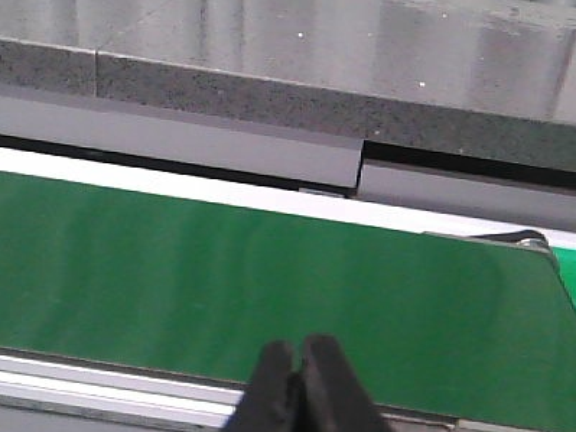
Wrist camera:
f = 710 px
which is nearer, the spot at column 296, row 340 or the spot at column 290, row 242
Tell me briefly. I'd say the spot at column 296, row 340.
which is nearer, the spot at column 94, row 93 or the spot at column 380, row 244
Tell me briefly. I'd say the spot at column 380, row 244.
which is nearer, the spot at column 237, row 415 or the spot at column 507, row 279
Tell me briefly. I'd say the spot at column 237, row 415.
How far does the spot at column 25, row 178 lie from the point of view of this shot? Tell me briefly. The depth is 16.3 inches.
I want to know how far the spot at column 296, row 340 is from the spot at column 380, row 244. Tell me briefly. 4.1 inches or so.
